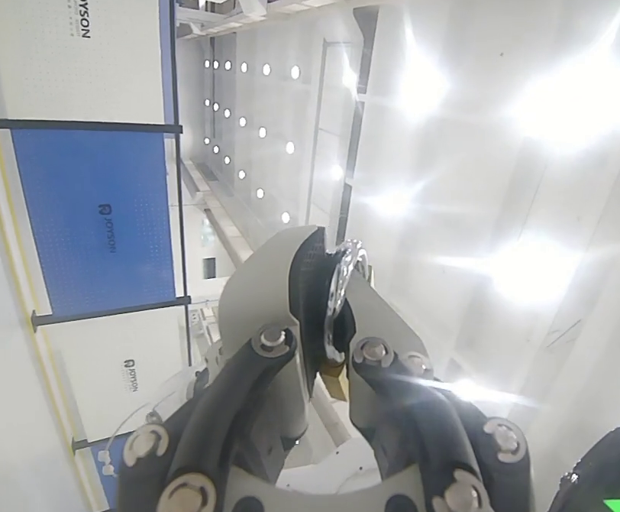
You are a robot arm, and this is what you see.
**Question:** Report the depth value at point (614,338). Use m.
**Answer:** In this image, the depth of point (614,338) is roughly 4.19 meters.

**Question:** Let me know the depth of point (427,166). Use m.
**Answer:** Point (427,166) is at a depth of 6.35 meters.

**Question:** How far is point (530,119) to point (567,477)? Use m.
**Answer:** The real-world distance between point (530,119) and point (567,477) is approximately 5.87 meters.

**Question:** In terms of depth, which comes first from the camera: point (567,477) or point (530,119)?
**Answer:** Between point (567,477) and point (530,119), the one that comes first in depth is point (567,477).

**Question:** What's the camera's distance to point (93,287)? Use m.
**Answer:** Point (93,287) sits 3.15 meters from the camera.

**Question:** nearer the camera? point (294,172) or point (45,500)
**Answer:** In the depth comparison of point (294,172) and point (45,500), the closer one is point (45,500).

